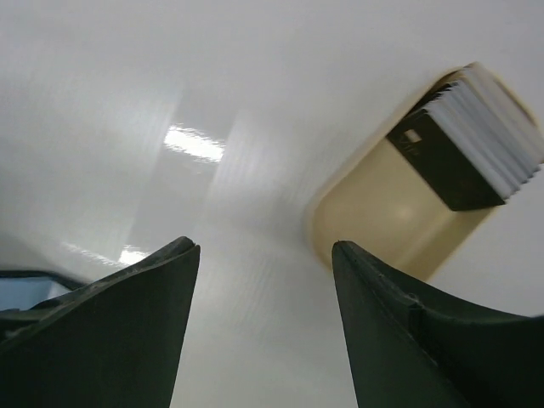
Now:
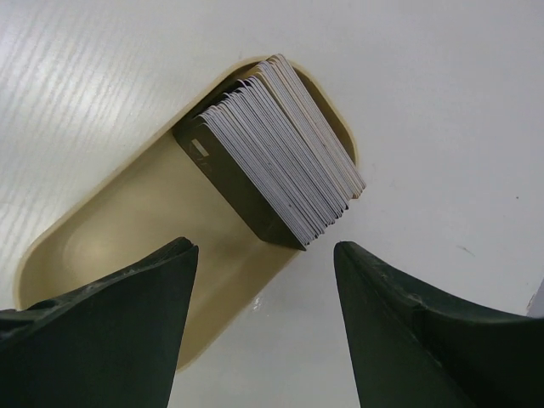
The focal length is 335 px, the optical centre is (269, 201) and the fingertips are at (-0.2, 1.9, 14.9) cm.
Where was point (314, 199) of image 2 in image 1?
[510, 163]
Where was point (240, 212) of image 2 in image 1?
[435, 187]
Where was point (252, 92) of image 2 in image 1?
[459, 89]
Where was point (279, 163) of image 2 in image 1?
[482, 138]
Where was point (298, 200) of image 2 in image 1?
[497, 164]
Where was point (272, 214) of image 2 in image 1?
[474, 177]
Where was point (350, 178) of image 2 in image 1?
[538, 147]
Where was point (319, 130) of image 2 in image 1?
[510, 113]
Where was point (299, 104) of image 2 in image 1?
[494, 95]
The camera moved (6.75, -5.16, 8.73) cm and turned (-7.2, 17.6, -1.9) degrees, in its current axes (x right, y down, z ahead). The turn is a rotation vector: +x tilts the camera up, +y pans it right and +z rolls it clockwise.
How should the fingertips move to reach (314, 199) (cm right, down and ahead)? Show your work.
In image 1: (510, 163)
Lens distortion: small
With the camera's turn undone = (510, 163) rotated by (7.2, -17.6, 1.9) degrees = (383, 134)
Parallax in x = 383 - 314 = 69 px
Pixels from centre = 383 - 269 = 114 px
Depth = (focal length × move right - pixels from centre × move ahead) / parallax = (335 × 6.75 - 114 × 8.73) / 69 = (2261.25 - 995.22) / 69 = 1266.03 / 69 = 18.3 cm
Right of the camera = (x - centre x) × depth / focal length = (314 - 269) × 18.3 / 335 = 2.5 cm
Down from the camera = (y - centre y) × depth / focal length = (199 - 201) × 18.3 / 335 = -0.1 cm
Offset = (right, down, depth) - fingertips = (2.5, -0.1, 18.3) - (-0.2, 1.9, 14.9) = (2.7, -2.0, 3.4) cm
Between the fingers? no
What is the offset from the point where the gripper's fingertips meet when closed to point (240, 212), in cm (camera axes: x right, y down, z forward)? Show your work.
In image 1: (435, 187)
Lens distortion: small
With the camera's turn undone = (435, 187) rotated by (7.2, -17.6, 1.9) degrees = (323, 151)
Parallax in x = 323 - 240 = 83 px
Pixels from centre = 323 - 269 = 54 px
Depth = (focal length × move right - pixels from centre × move ahead) / parallax = (335 × 6.75 - 54 × 8.73) / 83 = (2261.25 - 471.42) / 83 = 1789.83 / 83 = 21.6 cm
Right of the camera = (x - centre x) × depth / focal length = (240 - 269) × 21.6 / 335 = -1.9 cm
Down from the camera = (y - centre y) × depth / focal length = (212 - 201) × 21.6 / 335 = 0.7 cm
Offset = (right, down, depth) - fingertips = (-1.9, 0.7, 21.6) - (-0.2, 1.9, 14.9) = (-1.7, -1.2, 6.7) cm
Between the fingers? no
